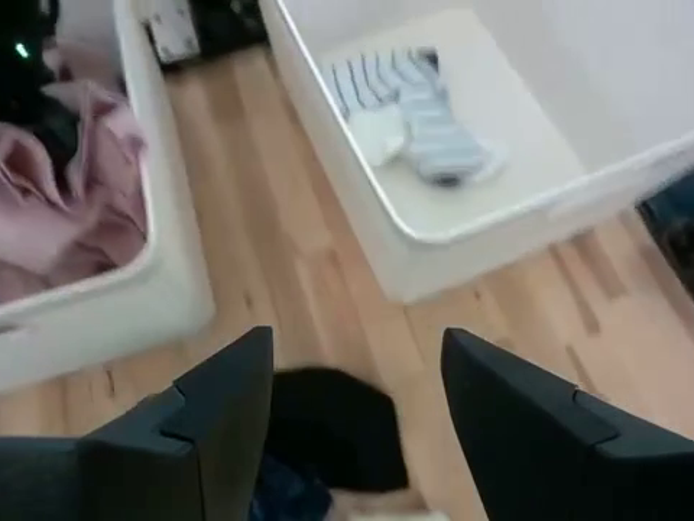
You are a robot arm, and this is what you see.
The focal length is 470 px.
[request] From where the camera sits, does the spot at column 216, row 362 lie nearer than the spot at column 433, row 394?
a: No b: Yes
[reply] b
[request] From the camera, how far is the spot at column 321, row 190?
a: 51.5 cm b: 26.6 cm
[reply] a
[request] What's the distance to the spot at column 333, row 314 from the camera position?
a: 46.7 cm b: 67.8 cm c: 98.5 cm d: 143.0 cm
[reply] a
[request] whats closer to the camera the spot at column 311, row 67 or the spot at column 427, row 133
a: the spot at column 427, row 133 b: the spot at column 311, row 67
[reply] b
